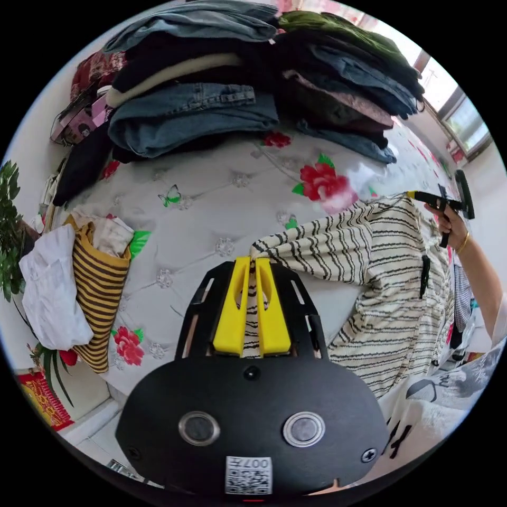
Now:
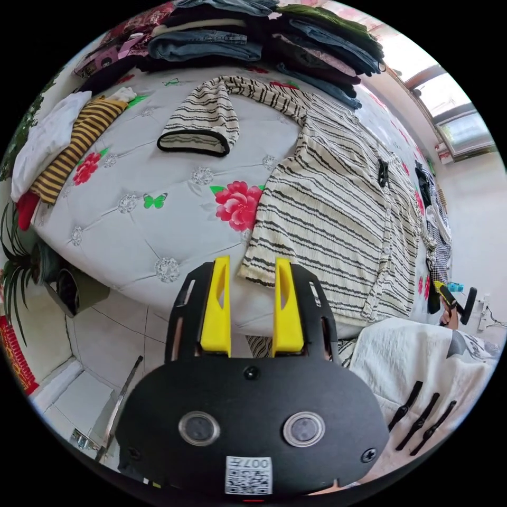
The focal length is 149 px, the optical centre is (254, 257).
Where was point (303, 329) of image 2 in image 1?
on the gripper
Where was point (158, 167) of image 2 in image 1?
hidden
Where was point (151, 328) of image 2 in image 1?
hidden
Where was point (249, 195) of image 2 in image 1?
hidden
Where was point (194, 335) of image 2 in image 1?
on the gripper
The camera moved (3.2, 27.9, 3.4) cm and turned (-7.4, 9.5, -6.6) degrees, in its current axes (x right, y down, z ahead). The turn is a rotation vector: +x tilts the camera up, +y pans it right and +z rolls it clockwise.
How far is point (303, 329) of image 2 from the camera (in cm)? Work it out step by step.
In image 1: it moves with the camera, so can't triangulate
Estimated depth: about 6.8 cm
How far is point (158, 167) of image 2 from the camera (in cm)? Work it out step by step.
In image 1: hidden, so can't triangulate
Estimated depth: about 16.9 cm
